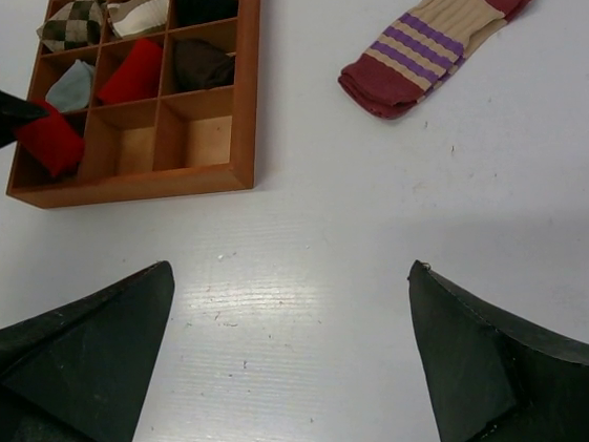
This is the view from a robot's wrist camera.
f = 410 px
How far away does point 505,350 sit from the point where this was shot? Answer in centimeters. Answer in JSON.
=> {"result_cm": 8}
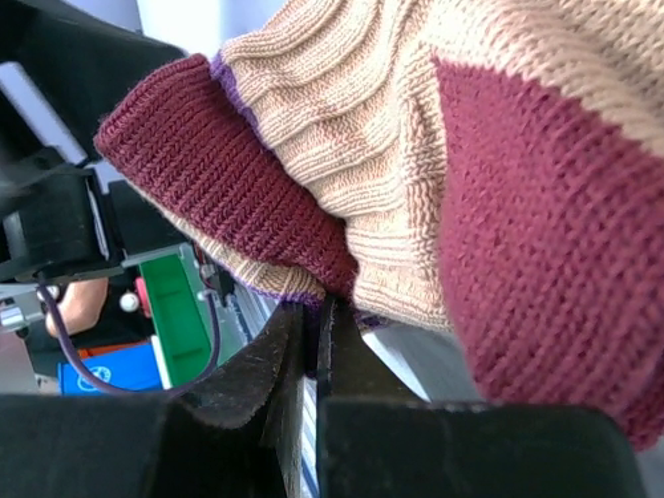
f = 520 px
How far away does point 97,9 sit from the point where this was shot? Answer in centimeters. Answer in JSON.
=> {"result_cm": 58}
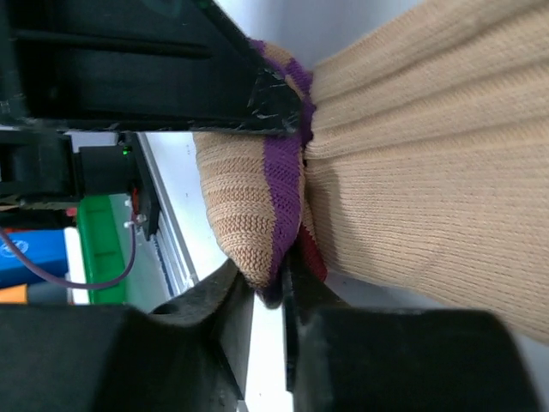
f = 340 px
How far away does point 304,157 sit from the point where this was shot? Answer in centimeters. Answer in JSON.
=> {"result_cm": 14}
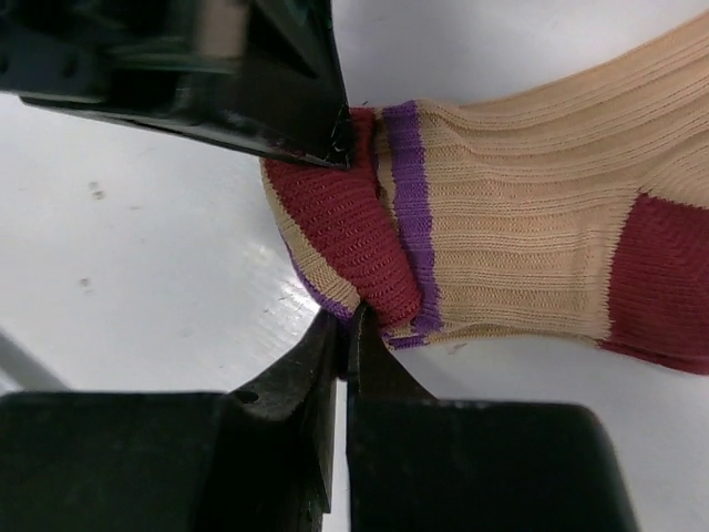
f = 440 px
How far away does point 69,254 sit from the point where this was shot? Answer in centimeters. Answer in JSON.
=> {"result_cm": 19}
